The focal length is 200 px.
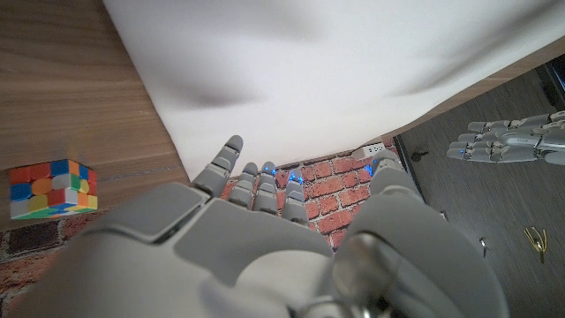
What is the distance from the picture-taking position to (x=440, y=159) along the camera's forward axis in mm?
1767

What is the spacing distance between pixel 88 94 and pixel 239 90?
0.130 metres

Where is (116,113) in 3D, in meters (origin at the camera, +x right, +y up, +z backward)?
(-0.177, 0.051, -0.205)

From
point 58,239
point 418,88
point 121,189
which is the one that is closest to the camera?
point 418,88

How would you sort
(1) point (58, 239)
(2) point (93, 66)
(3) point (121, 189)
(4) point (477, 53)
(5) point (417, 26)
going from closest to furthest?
(2) point (93, 66)
(5) point (417, 26)
(4) point (477, 53)
(3) point (121, 189)
(1) point (58, 239)

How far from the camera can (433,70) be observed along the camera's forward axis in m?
0.318

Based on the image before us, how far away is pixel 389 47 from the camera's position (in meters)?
0.224

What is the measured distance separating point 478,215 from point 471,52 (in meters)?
1.862

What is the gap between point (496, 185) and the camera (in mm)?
1469

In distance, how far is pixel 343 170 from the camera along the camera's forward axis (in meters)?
0.915

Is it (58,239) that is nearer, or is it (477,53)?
(477,53)

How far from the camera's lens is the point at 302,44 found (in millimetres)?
179

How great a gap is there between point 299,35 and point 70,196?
0.325m

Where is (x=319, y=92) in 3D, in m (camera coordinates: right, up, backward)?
(0.045, 0.094, -0.271)

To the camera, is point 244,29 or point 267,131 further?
point 267,131

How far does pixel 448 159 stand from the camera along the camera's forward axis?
1.716m

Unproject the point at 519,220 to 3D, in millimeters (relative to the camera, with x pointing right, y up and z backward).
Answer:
(1645, -355, -1387)

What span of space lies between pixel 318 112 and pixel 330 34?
0.161 metres

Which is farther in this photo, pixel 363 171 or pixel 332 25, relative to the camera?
pixel 363 171

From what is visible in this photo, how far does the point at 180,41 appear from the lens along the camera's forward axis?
14.3 centimetres

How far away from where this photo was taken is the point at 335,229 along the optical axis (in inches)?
32.05

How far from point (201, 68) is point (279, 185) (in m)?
0.614

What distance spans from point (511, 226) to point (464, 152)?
1781mm
